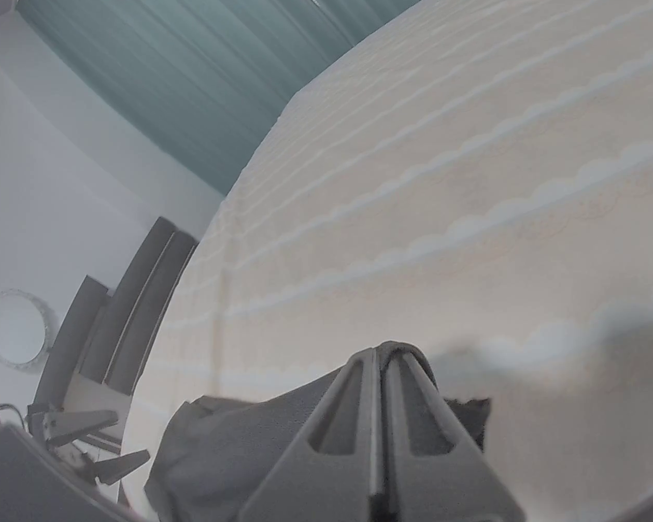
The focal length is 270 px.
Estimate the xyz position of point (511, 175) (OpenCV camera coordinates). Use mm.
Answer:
(115, -50, 136)

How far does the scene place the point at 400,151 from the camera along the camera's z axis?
23.8 centimetres

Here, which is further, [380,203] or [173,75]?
[173,75]

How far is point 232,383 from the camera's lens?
0.826 ft

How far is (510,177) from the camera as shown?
0.137 m

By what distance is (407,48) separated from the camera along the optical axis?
0.402 m

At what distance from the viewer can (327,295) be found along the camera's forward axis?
0.214 m

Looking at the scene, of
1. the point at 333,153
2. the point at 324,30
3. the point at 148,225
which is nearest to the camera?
the point at 333,153

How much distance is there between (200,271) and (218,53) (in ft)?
4.946

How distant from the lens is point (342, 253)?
226 millimetres

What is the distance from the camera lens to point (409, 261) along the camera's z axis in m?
0.169

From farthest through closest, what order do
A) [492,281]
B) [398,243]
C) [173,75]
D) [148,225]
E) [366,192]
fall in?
[148,225], [173,75], [366,192], [398,243], [492,281]

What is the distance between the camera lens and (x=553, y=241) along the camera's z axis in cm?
10.3

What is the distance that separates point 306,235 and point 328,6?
1.404 meters

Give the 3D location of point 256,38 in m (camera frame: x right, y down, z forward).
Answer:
(-0.447, -1.214, 1.191)

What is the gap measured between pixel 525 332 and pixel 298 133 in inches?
23.87

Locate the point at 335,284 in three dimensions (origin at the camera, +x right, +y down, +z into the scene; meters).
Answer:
(0.007, 0.019, 0.214)

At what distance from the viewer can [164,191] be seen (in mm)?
1907

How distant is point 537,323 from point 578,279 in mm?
27

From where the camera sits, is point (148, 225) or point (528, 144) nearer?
point (528, 144)

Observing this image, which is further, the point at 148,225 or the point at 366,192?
the point at 148,225

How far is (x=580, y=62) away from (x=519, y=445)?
266 mm

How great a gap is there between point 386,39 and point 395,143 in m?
0.597
